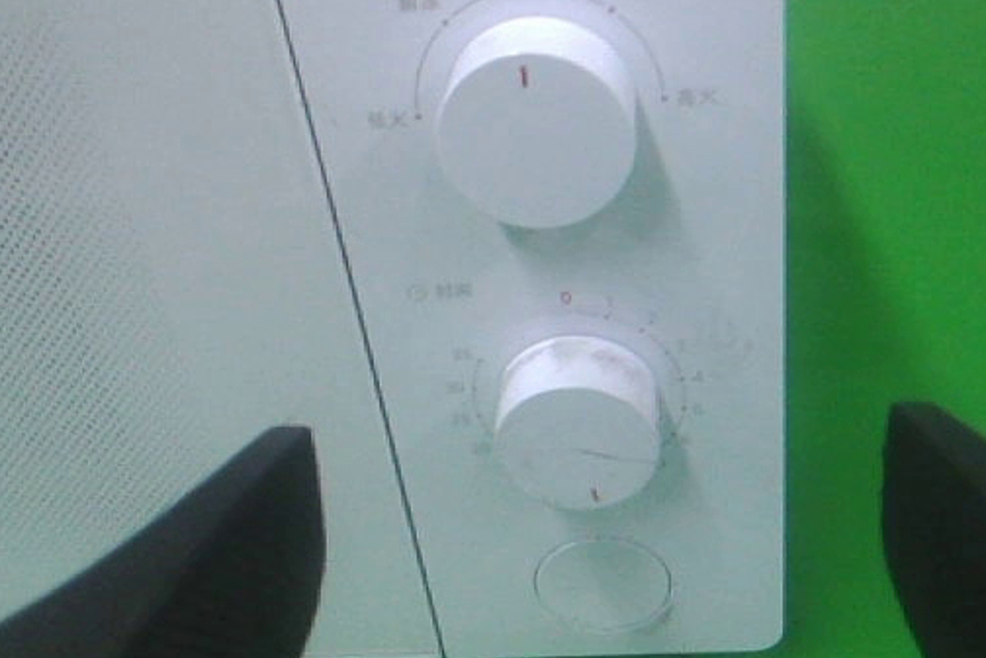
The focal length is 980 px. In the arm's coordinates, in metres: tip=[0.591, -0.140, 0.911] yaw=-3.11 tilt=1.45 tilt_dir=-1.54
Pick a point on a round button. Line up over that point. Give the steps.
Round button: at (607, 584)
Going straight down, the gripper lands: below the picture
Error right in the picture ≈ 0.001 m
Error up in the picture ≈ 0.097 m
Picture right, in the arm's axes = (cos(yaw), sin(yaw)) = (cos(-3.11), sin(-3.11)) = (-1.000, -0.032)
Picture up, in the arm's axes = (-sin(yaw), cos(yaw)) = (0.032, -1.000)
Move = error right * picture right + error up * picture up = 0.001 * (-1.000, -0.032) + 0.097 * (0.032, -1.000) = (0.002, -0.097) m
Target = tip + move = (0.591, -0.140) + (0.002, -0.097) = (0.593, -0.237) m
Length of the move = sqrt(0.002^2 + (-0.097)^2) = 0.097 m
Already lined up (within 0.02 m)? 0.097 >= 0.02, so no
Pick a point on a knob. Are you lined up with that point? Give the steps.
Knob: at (537, 108)
Going straight down, the gripper lands: below the picture
Error right in the picture ≈ -0.013 m
Error up in the picture ≈ 0.077 m
Picture right, in the arm's axes = (cos(yaw), sin(yaw)) = (cos(-3.11), sin(-3.11)) = (-1.000, -0.032)
Picture up, in the arm's axes = (-sin(yaw), cos(yaw)) = (0.032, -1.000)
Move = error right * picture right + error up * picture up = -0.013 * (-1.000, -0.032) + 0.077 * (0.032, -1.000) = (0.015, -0.077) m
Target = tip + move = (0.591, -0.140) + (0.015, -0.077) = (0.606, -0.217) m
Length of the move = sqrt(0.015^2 + (-0.077)^2) = 0.078 m
Lined up (within 0.02 m)? 0.078 >= 0.02, so no
